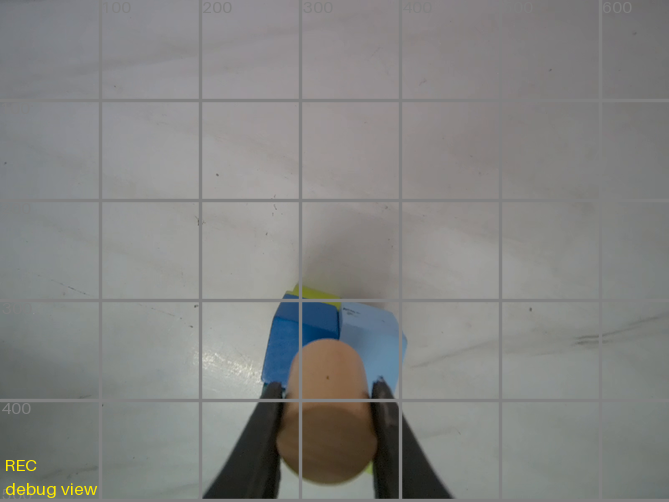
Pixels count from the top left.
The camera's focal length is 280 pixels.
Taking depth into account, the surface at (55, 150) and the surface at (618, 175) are 0.347 m apart.
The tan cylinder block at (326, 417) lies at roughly 0.078 m from the camera.
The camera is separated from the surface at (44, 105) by 0.164 m.
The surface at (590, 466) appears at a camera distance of 0.202 m.
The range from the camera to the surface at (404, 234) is 0.177 m.
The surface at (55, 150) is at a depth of 0.169 m.
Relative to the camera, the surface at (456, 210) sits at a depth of 0.175 m.
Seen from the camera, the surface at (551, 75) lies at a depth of 0.163 m.
